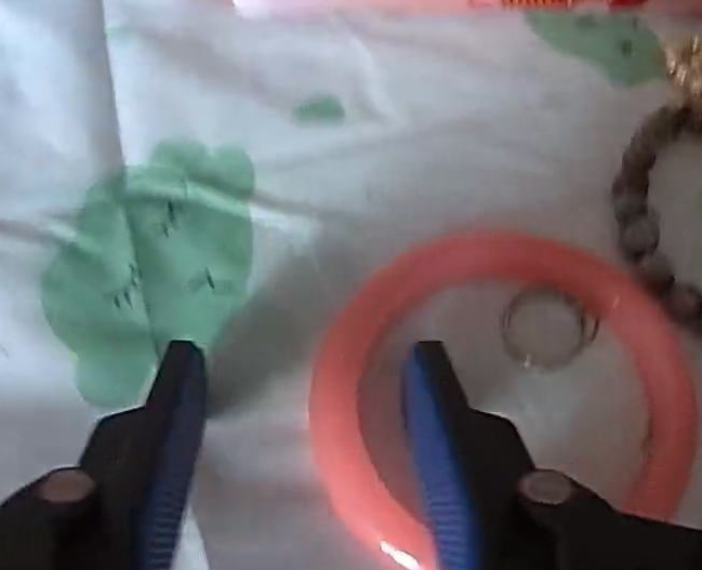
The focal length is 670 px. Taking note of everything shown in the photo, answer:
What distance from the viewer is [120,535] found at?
73 millimetres

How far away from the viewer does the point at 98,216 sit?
0.472ft

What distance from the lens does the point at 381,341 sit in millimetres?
134

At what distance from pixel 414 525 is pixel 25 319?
0.088 meters

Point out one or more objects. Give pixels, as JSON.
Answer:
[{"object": "pink bangle", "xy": [650, 362]}, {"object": "small silver ring", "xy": [547, 325]}]

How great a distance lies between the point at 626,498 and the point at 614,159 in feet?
0.286

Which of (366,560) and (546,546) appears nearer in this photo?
(546,546)

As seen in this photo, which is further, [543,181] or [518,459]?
[543,181]

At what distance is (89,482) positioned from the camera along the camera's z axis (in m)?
0.077

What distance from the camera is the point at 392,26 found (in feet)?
0.610

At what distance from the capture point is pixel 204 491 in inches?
4.57

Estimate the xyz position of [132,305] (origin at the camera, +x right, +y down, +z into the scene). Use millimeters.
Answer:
(-45, 5, 134)

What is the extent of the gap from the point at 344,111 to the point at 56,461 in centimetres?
10.8

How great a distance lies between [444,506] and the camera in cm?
8.9

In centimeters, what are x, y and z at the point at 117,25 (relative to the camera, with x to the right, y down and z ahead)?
(-7.0, -7.7, 18.0)

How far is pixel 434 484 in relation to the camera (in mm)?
95

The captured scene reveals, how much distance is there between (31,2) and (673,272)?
0.201 m

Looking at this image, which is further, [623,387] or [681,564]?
[623,387]
